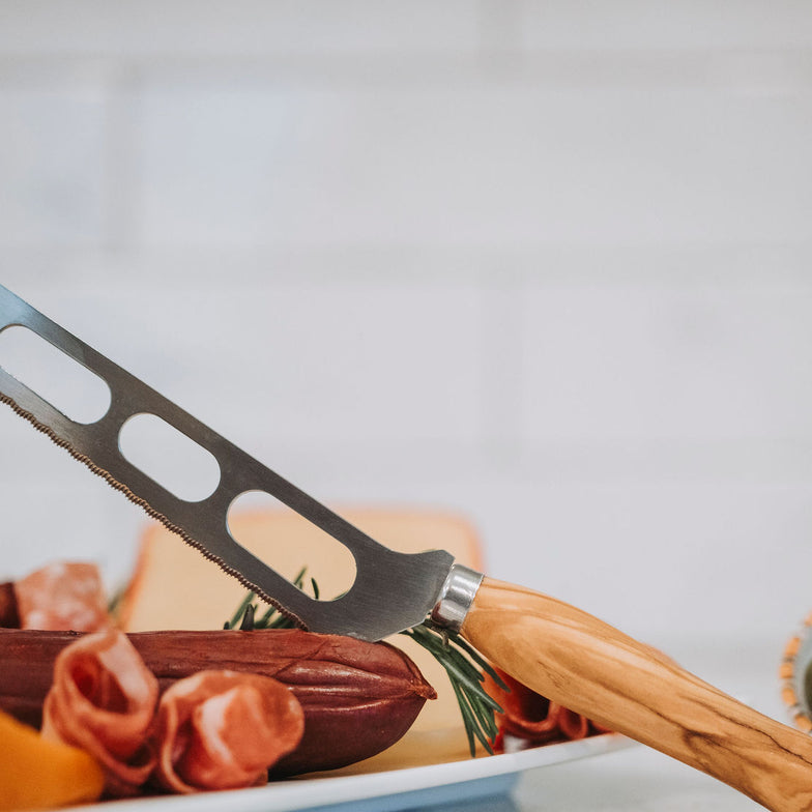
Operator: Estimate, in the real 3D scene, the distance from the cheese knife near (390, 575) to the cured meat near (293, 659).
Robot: 0.03 m
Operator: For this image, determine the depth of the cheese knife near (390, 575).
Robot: 0.26 m
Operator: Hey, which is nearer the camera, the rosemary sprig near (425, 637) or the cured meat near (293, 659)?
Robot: the cured meat
